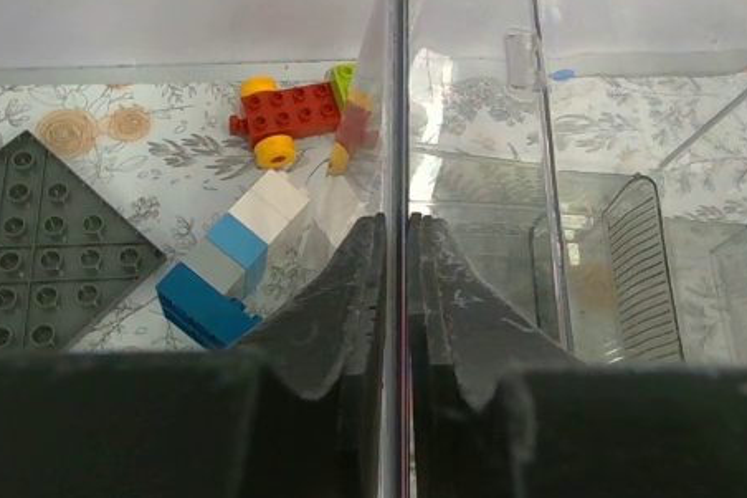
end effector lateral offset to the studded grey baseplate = 0.243 meters left.
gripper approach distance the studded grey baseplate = 0.139 meters.
